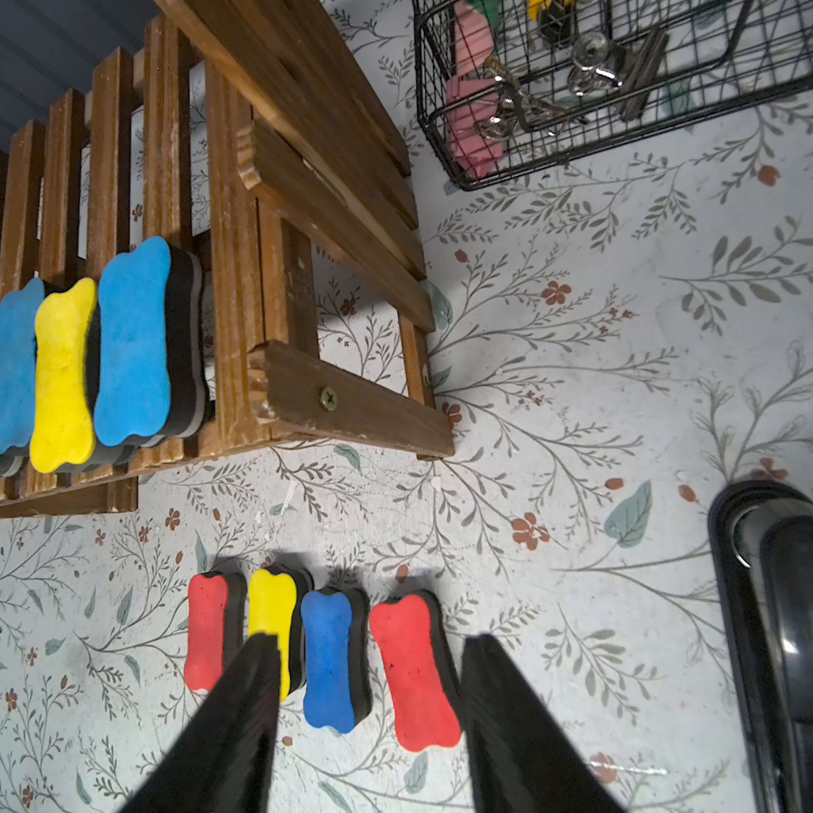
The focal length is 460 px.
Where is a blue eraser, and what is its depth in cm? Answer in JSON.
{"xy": [338, 698], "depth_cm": 26.8}
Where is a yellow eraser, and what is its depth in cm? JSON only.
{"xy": [61, 428], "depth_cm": 17.9}
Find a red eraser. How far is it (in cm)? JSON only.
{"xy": [406, 621], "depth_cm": 25.8}
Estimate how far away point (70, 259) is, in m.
0.240
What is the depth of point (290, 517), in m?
0.331
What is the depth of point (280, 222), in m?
0.173
